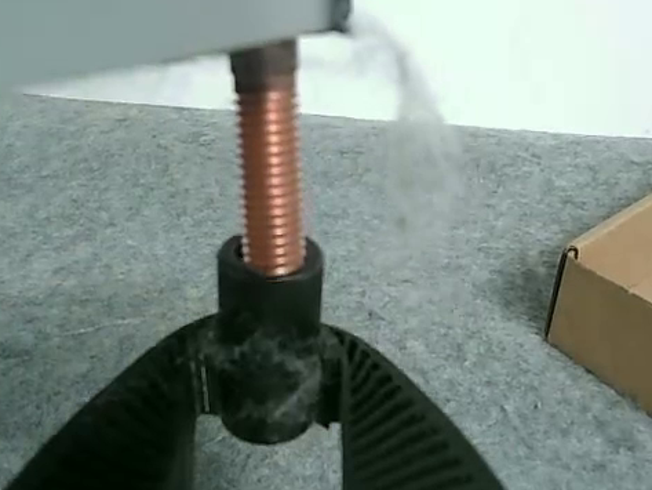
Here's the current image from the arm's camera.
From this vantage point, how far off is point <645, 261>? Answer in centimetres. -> Approximately 29.1 cm
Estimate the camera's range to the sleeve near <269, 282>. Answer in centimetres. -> Approximately 9.6 cm
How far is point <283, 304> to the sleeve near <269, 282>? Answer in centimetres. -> Approximately 0.5 cm
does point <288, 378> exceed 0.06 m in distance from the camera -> Yes
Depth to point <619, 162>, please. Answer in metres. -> Approximately 0.390 m
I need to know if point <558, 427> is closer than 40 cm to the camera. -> Yes
